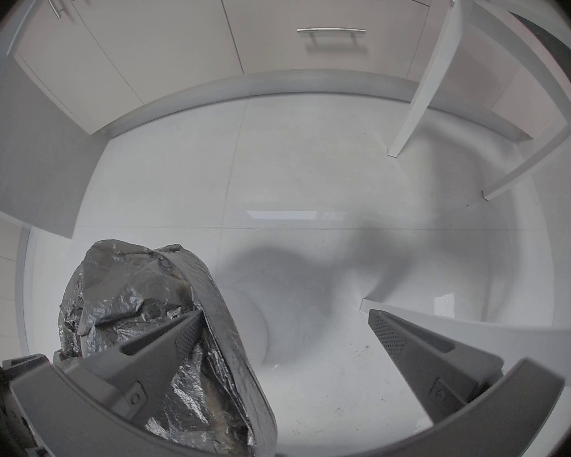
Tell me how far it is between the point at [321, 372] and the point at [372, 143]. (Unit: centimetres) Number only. 53.3
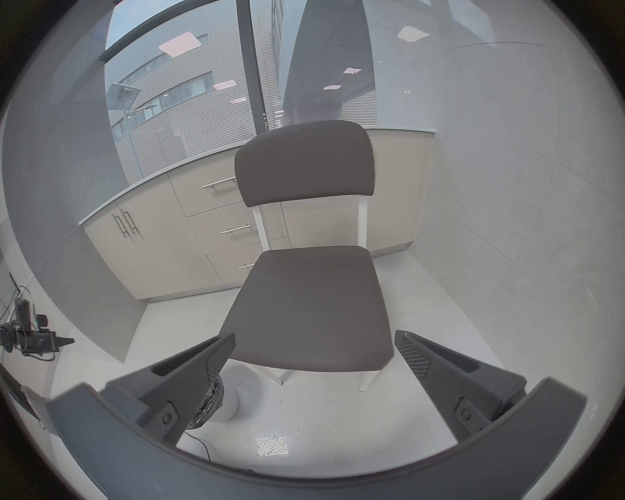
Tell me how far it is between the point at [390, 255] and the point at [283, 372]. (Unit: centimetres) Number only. 96.7
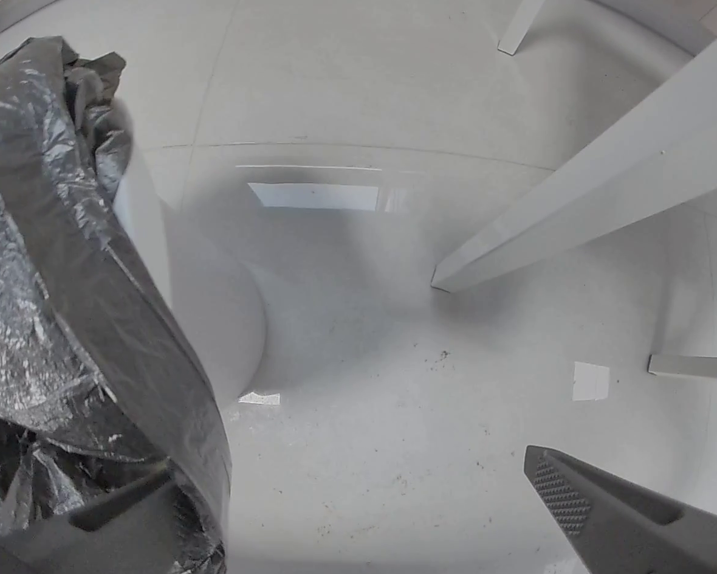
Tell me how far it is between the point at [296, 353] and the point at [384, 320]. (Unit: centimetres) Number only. 9.8
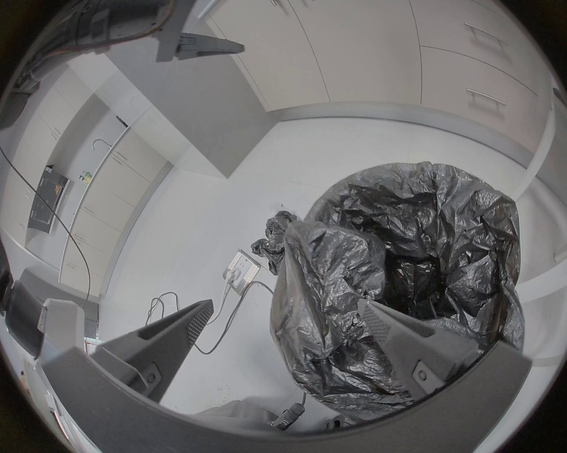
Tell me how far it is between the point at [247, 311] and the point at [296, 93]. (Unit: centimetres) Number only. 92.4
